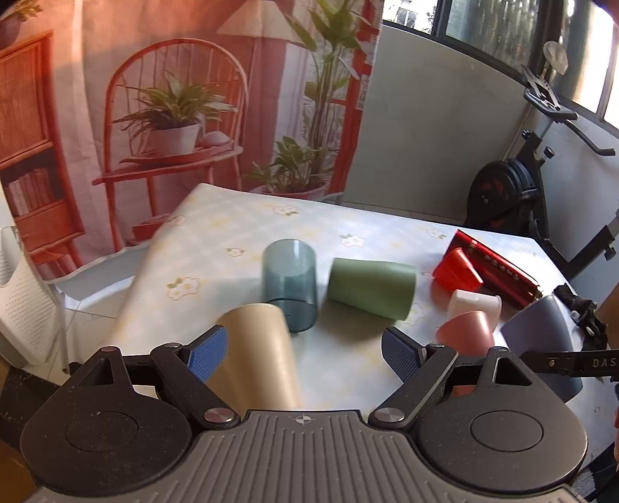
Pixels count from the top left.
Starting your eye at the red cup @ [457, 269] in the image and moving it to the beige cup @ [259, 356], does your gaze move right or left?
left
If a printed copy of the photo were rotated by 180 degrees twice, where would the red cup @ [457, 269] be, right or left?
right
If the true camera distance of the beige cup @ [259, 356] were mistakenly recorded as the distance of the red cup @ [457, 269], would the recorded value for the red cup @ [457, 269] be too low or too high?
too low
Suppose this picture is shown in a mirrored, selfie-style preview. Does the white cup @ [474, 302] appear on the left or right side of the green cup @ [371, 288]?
left
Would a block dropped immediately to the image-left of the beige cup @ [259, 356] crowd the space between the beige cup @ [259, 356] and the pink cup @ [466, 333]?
no
